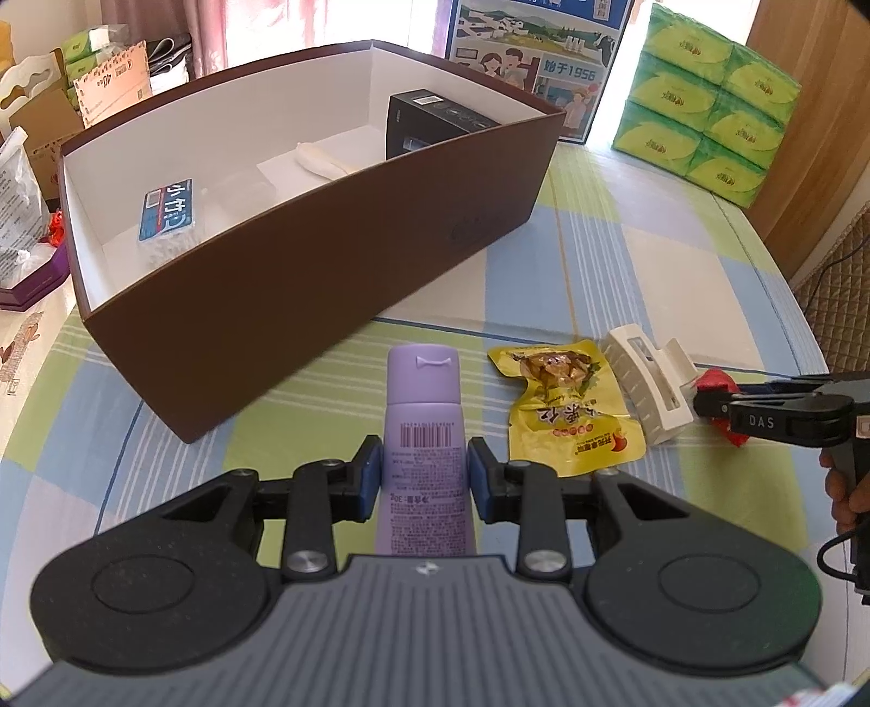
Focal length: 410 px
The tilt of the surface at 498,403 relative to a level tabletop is 0 degrees.
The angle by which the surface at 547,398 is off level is 22 degrees.
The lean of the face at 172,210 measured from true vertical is 88 degrees.
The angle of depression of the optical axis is 55 degrees.
